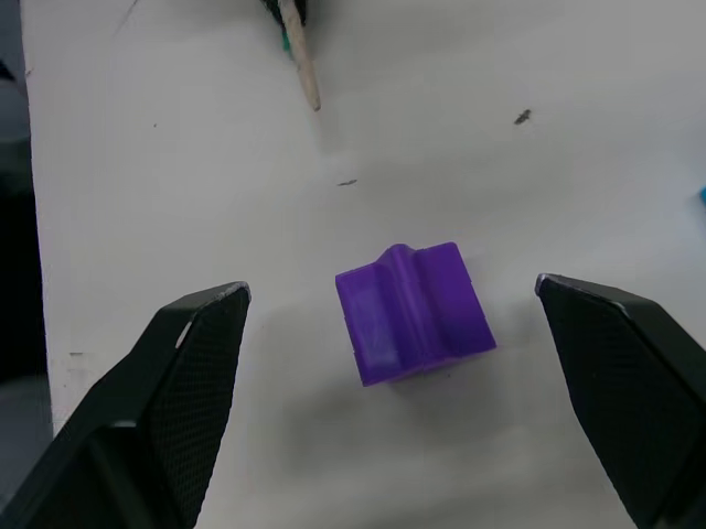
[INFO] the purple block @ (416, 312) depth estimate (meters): 0.094
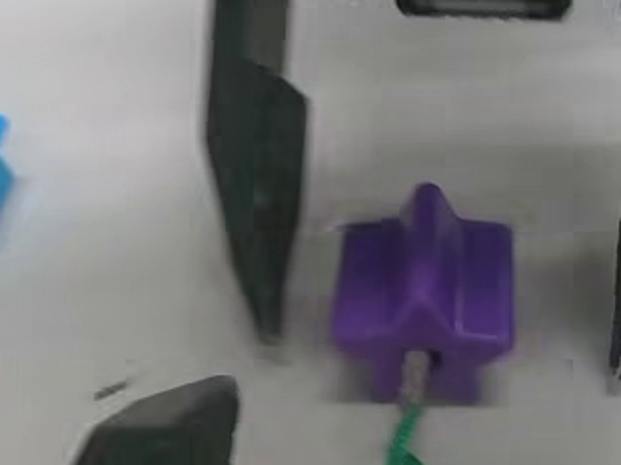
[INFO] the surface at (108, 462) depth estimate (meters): 0.069
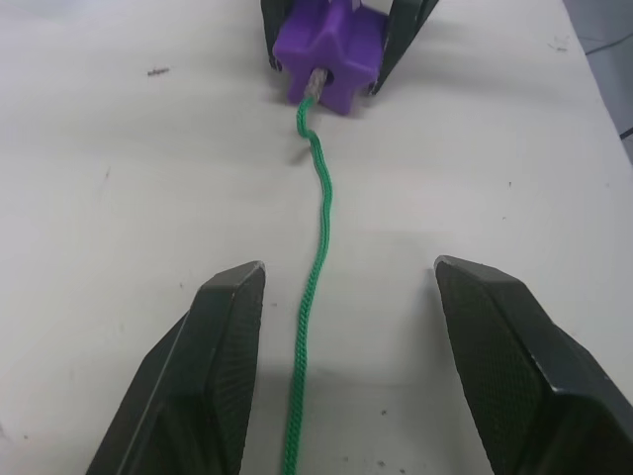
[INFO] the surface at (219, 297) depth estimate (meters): 0.071
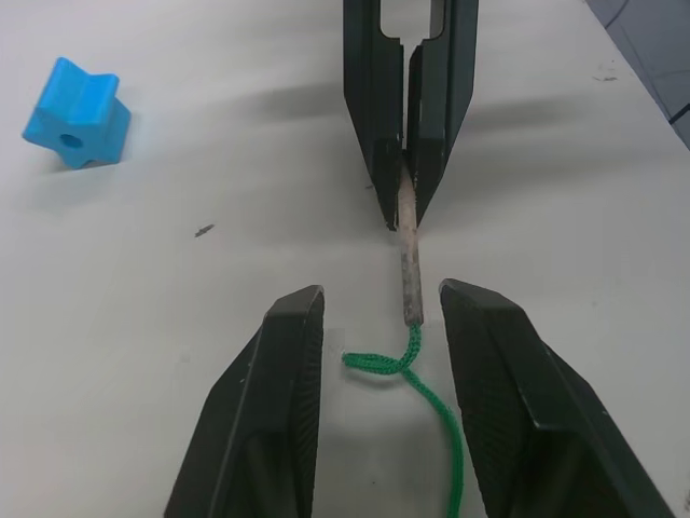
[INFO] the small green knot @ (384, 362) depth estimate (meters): 0.112
